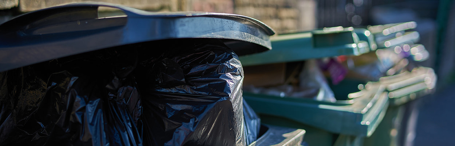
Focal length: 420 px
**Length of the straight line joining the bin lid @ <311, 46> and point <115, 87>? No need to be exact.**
68 centimetres or so.

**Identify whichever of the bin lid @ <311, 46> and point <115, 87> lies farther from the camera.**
The bin lid @ <311, 46> is further.

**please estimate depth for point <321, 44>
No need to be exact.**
131 centimetres, roughly.

